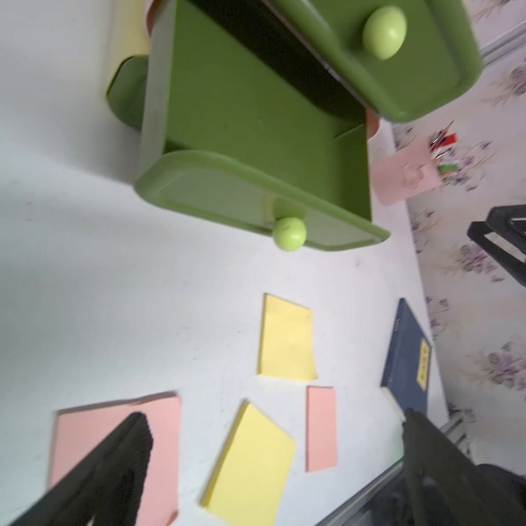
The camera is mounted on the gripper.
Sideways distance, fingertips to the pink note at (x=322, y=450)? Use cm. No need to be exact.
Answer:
Right 4 centimeters
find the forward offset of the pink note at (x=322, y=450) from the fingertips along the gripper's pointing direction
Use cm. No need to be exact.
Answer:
14 centimeters
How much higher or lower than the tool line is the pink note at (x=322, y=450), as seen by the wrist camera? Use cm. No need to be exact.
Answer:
Down 24 centimeters
